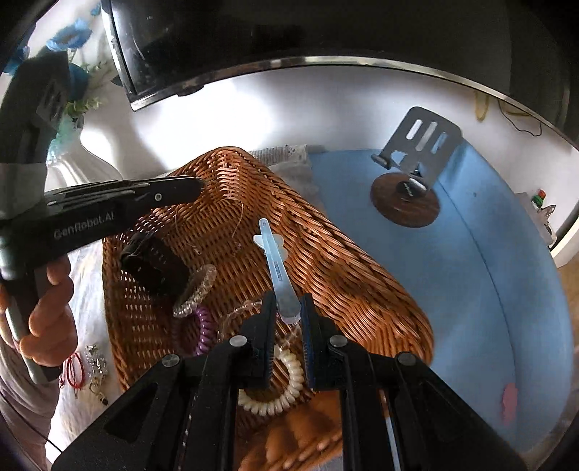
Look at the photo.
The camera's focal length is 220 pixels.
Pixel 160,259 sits 15 cm from the camera.
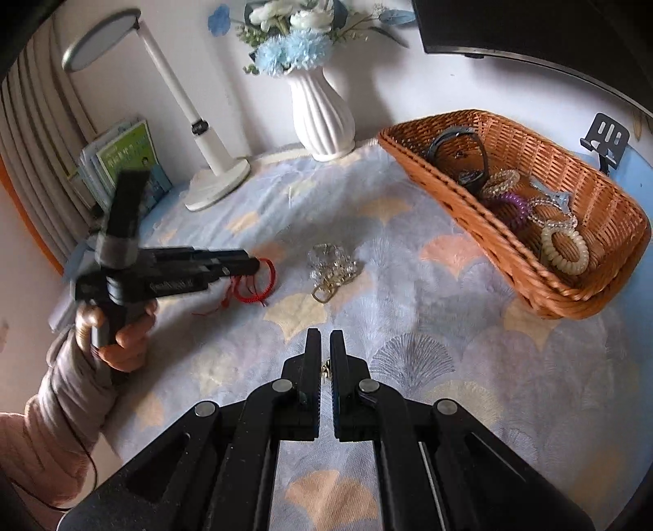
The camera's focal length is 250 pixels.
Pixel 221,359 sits 20 cm from the camera.
